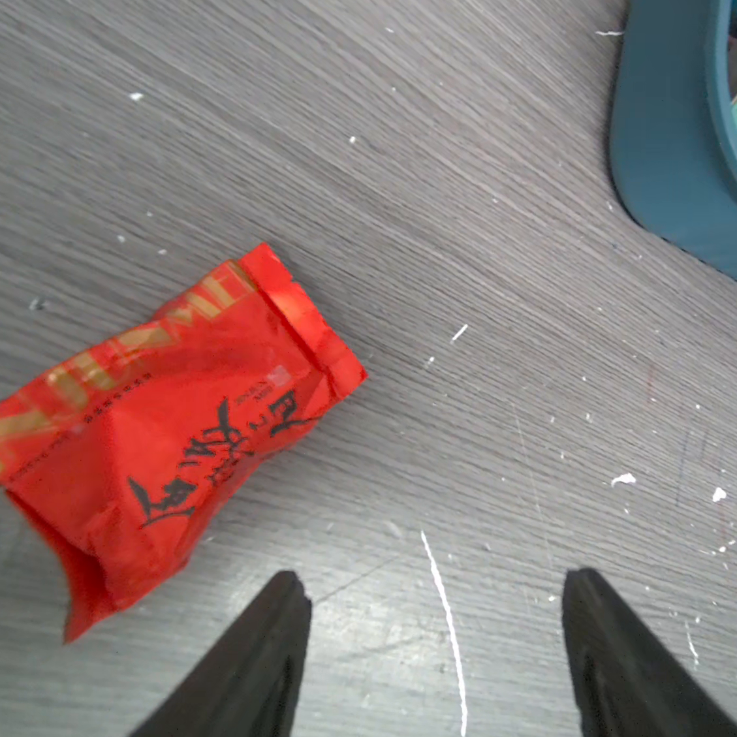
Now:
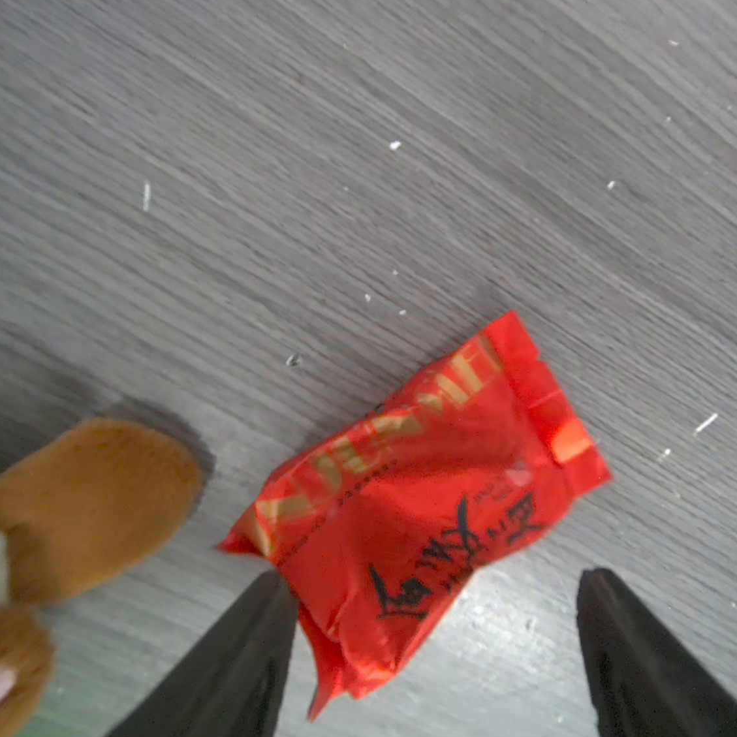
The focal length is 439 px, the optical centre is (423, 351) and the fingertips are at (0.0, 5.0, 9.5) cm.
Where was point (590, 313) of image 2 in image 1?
[349, 247]
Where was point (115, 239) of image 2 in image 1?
out of view
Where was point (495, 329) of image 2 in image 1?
[248, 257]
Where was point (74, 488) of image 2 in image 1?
out of view
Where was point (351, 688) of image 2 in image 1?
[114, 600]
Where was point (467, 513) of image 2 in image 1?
[228, 413]
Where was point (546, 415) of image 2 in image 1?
[306, 329]
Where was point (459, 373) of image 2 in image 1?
[210, 290]
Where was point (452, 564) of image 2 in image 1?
[215, 458]
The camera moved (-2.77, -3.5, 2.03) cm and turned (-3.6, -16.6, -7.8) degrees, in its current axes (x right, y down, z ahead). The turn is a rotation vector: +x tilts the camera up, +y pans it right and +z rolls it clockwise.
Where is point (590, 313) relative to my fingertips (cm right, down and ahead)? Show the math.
Match in image 1: (349, 247)
Lens distortion: small
Without the rotation = (349, 247) rotated by (3.6, 16.6, 7.8) degrees = (494, 217)
Shift in x = 494 − 590 = -96 px
Pixels from centre = 494 − 423 = 71 px
Depth = (focal length × move right − pixels from centre × move ahead) / shift = (439 × (-2.77) − 71 × 2.03) / (-96) = (-1216.03 − 144.13) / (-96) = -1360.16 / (-96) = 14.2 cm
Right of the camera = (x − centre x) × depth / focal length = (590 − 423) × 14.2 / 439 = 5.4 cm
Down from the camera = (y − centre y) × depth / focal length = (313 − 351) × 14.2 / 439 = -1.2 cm
From the fingertips = (right, down, depth) − fingertips = (5.4, -1.2, 14.2) − (0.0, 5.0, 9.5) = (5.4, -6.2, 4.7) cm
Would the fingertips close on that exact spot? no
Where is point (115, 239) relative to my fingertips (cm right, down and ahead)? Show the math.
Match in image 1: out of view, so can't triangulate
Depth by eye ≈ 11.8 cm
Right of the camera ≈ -8.3 cm
Down from the camera ≈ -2.8 cm
From the fingertips = (right, down, depth) − fingertips = (-8.3, -2.8, 11.8) − (0.0, 5.0, 9.5) = (-8.3, -7.8, 2.3) cm
Would the fingertips close on that exact spot? no
